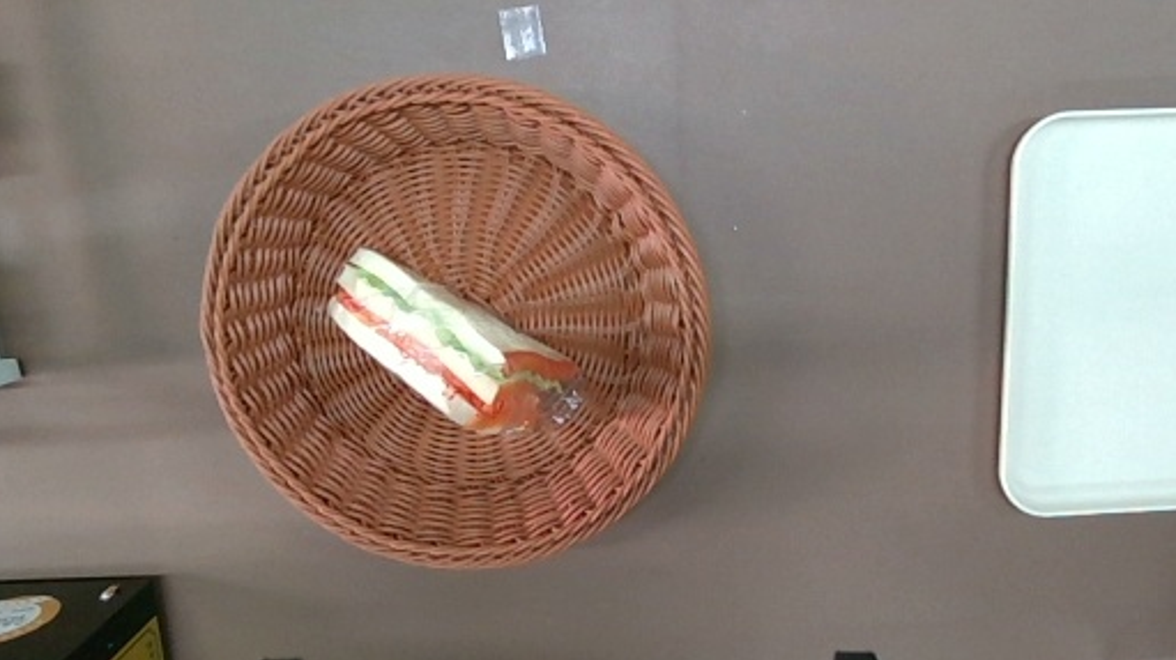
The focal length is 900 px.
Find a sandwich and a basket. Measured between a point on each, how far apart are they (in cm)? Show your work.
Sandwich: at (449, 341), depth ≈ 47.0 cm
Basket: at (302, 447), depth ≈ 55.1 cm
Difference across the image ≈ 12.6 cm
Depth difference = 55.1 - 47.0 = 8.1 cm
Straight-line distance = √(difference across the image² + depth difference²) = √(12.6² + 8.1²) = 15.0 cm
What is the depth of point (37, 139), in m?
0.55
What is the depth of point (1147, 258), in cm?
56.9
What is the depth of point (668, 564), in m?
0.61
